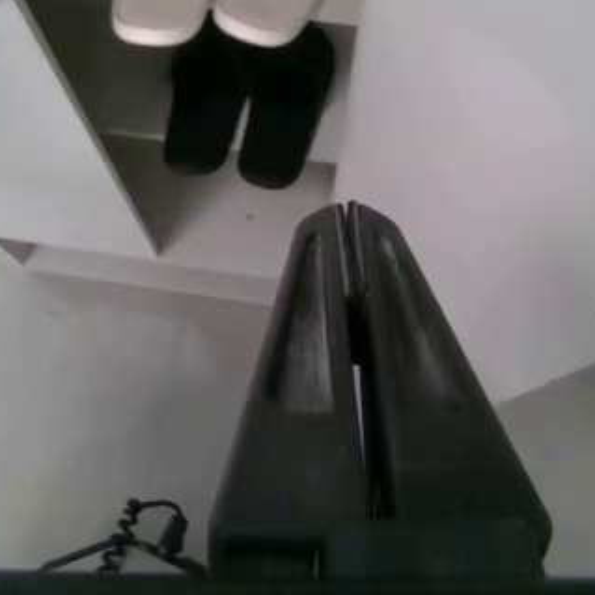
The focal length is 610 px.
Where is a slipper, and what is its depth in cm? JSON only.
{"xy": [295, 66], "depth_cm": 67.0}
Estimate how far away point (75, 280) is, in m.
1.006
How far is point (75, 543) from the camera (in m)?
0.880
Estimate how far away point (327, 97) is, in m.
0.696
